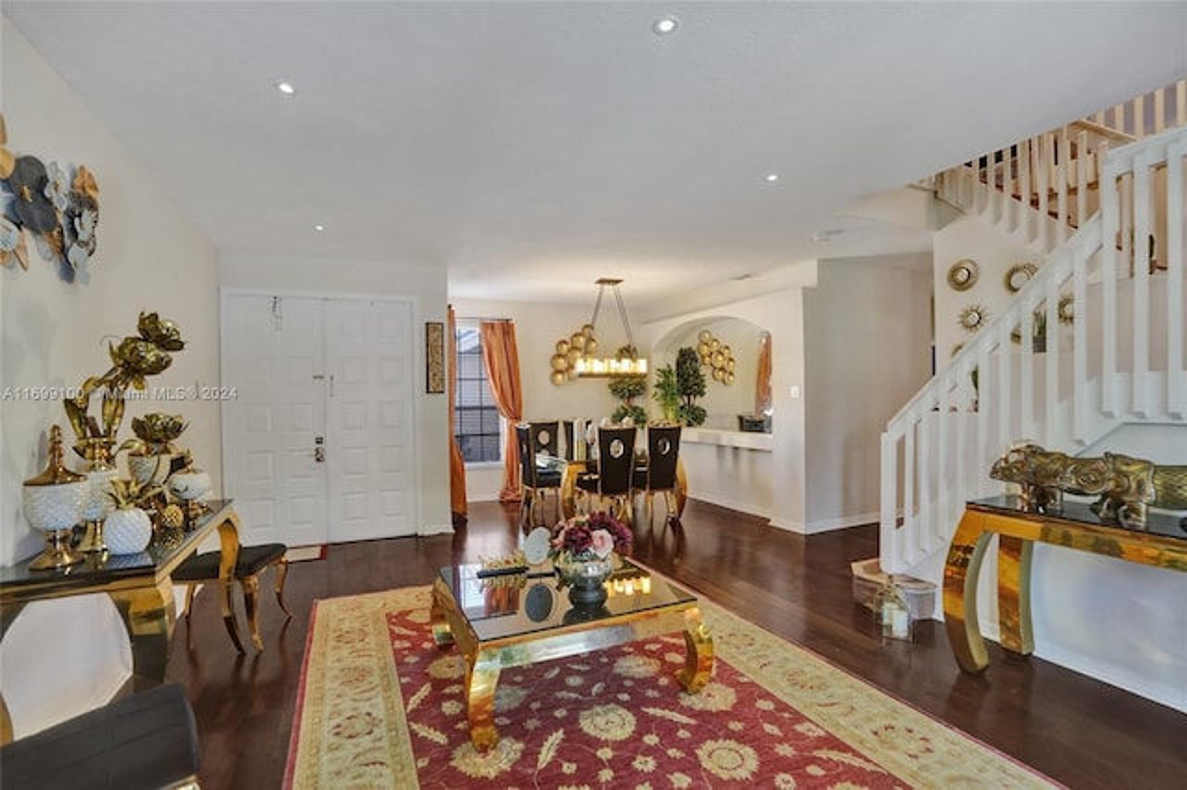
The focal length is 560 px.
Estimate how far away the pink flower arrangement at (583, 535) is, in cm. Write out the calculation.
Edges: (553, 535), (632, 532)
Physical size: about 37.5 cm
Size in the image = sqrt((632 - 553)^2 + (535 - 532)^2) = 79 px
Depth = focal length * physical size / size in the image = 560 * 37.5 / 79 = 265.8 cm
